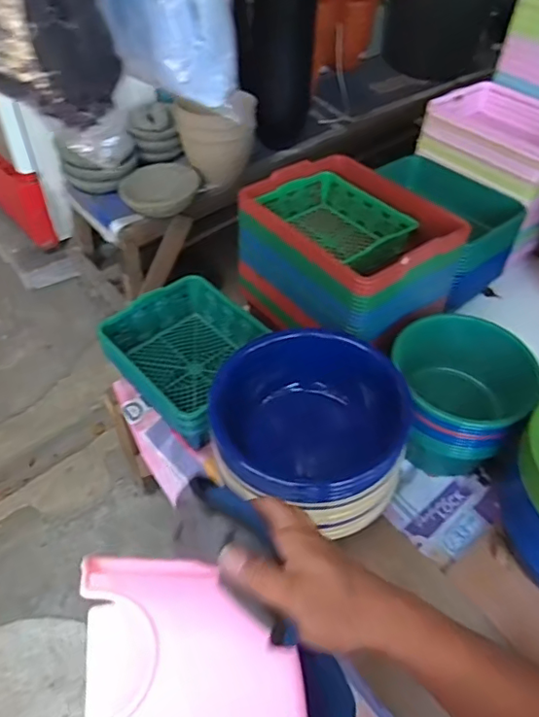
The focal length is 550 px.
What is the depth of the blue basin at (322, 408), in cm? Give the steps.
Endpoints: (207, 416), (411, 416)
Physical size ≈ 34.0 cm
Apparent size = 411 − 207 = 204 px
Depth = focal length × physical size / apparent size = 550 × 34.0 / 204 = 91.7 cm
